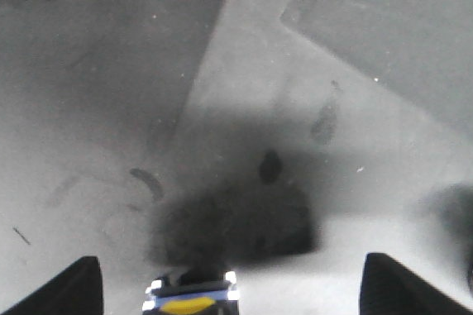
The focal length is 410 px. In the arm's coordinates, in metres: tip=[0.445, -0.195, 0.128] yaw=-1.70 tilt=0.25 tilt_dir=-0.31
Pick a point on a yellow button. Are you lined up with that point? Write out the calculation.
Yellow button: at (191, 306)
Going straight down, the gripper lands at: (232, 285)
Offset right in the picture ≈ -0.012 m
Offset up in the picture ≈ -0.002 m
Picture right, in the arm's axes = (cos(yaw), sin(yaw)) = (cos(-1.70), sin(-1.70)) = (-0.129, -0.992)
Picture up, in the arm's axes = (-sin(yaw), cos(yaw)) = (0.992, -0.129)
Move = offset right × picture right + offset up × picture up = -0.012 × (-0.129, -0.992) + (-0.002) × (0.992, -0.129) = (0.000, 0.012) m
Target = tip + move = (0.445, -0.195) + (0.000, 0.012) = (0.445, -0.183) m
Distance to move = √(0.000² + 0.012²) = 0.012 m
Lined up (within 0.02 m)? 0.012 < 0.02, so yes
